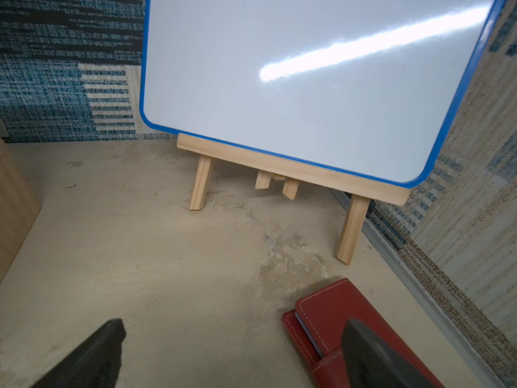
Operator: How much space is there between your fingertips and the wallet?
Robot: Approximately 11.5 cm
